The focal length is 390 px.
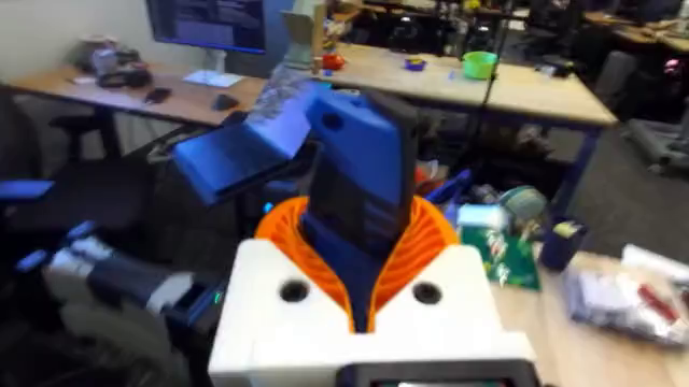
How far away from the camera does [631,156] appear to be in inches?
148.83

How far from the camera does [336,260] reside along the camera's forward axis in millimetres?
168

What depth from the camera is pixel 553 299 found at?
0.878 metres

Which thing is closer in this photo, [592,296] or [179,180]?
[592,296]

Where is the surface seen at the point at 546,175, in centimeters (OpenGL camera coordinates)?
(111.2, 7.0, -222.0)

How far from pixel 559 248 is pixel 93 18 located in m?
2.571

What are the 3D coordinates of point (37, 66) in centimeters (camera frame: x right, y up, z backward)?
(-156.1, 61.3, -196.9)

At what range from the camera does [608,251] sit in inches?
95.18

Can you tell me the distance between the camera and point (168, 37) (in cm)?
188.8

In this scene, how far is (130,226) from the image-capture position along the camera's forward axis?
64.42 inches

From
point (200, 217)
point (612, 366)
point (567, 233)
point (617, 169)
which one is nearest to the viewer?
point (612, 366)

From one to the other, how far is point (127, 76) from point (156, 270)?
1789mm

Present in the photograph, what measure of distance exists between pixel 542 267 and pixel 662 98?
4.250 meters

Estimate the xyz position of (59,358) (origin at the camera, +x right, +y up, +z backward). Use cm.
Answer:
(-119.0, -70.3, -161.8)

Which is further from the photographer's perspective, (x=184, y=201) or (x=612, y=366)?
(x=184, y=201)

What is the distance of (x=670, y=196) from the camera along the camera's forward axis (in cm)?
312.3

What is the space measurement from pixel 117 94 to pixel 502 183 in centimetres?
202.9

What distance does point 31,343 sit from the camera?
1660 millimetres

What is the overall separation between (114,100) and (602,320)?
2001 millimetres

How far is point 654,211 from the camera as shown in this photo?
289.1 cm

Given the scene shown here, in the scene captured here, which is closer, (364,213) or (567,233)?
(364,213)

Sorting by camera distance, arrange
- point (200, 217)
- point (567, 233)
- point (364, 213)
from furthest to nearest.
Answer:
point (200, 217) > point (567, 233) > point (364, 213)

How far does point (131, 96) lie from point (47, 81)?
0.472m
